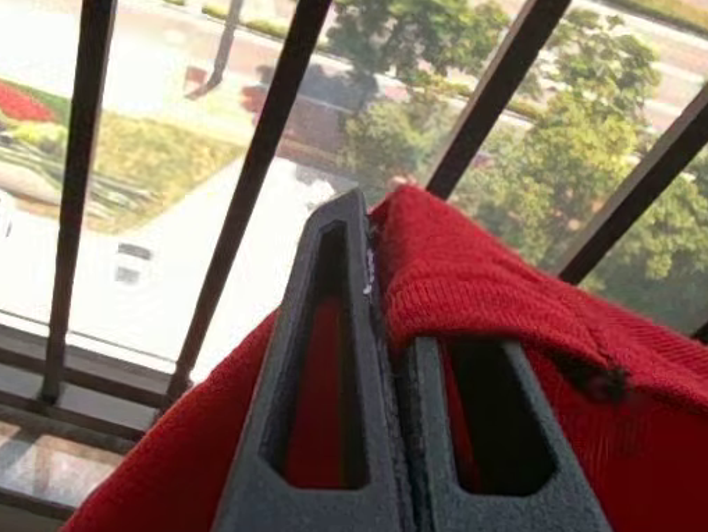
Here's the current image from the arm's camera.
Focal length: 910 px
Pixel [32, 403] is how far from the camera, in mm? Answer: It's roughly 1009 millimeters from the lens.
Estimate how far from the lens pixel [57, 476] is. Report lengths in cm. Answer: The depth is 102.0 centimeters.
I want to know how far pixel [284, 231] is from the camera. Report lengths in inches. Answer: Around 31.6 inches.
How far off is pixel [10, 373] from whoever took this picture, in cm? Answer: Roughly 101.2 centimeters from the viewpoint.
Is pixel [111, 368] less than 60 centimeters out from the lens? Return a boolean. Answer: false
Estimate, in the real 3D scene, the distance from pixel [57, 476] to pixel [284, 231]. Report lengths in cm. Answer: Estimated: 44.6 centimeters.
